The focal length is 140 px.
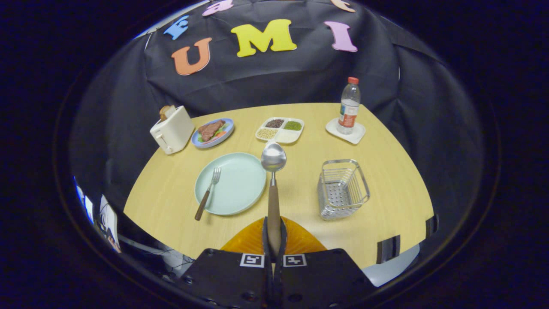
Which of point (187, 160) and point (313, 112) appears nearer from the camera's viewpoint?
point (187, 160)

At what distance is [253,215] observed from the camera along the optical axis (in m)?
0.28

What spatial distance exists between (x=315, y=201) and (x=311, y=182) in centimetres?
5.9

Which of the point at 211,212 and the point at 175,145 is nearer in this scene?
the point at 211,212

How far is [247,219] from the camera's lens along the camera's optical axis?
26.9 cm

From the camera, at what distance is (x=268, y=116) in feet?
2.02

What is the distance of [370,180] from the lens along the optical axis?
0.30 meters

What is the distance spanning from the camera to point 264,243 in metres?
0.08

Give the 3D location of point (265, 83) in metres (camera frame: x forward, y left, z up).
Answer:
(0.717, 0.077, 0.510)

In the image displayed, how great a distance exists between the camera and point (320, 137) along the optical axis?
45.1 centimetres

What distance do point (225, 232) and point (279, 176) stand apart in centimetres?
20.9

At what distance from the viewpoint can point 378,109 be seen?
72.7 cm

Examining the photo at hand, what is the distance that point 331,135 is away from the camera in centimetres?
44.9

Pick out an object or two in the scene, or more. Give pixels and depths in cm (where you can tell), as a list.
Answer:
- white divided tray (279,129): 48.3 cm
- pale green plate (236,189): 33.3 cm
- wire cutlery holder (343,189)
- cream toaster (172,129): 43.7 cm
- water bottle (349,106)
- white coaster (356,136): 41.0 cm

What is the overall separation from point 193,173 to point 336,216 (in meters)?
0.44

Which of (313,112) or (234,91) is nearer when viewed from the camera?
(313,112)

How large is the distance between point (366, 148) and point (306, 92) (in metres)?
0.58

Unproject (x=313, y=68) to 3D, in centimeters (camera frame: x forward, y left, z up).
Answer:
(62.6, -20.5, 60.4)
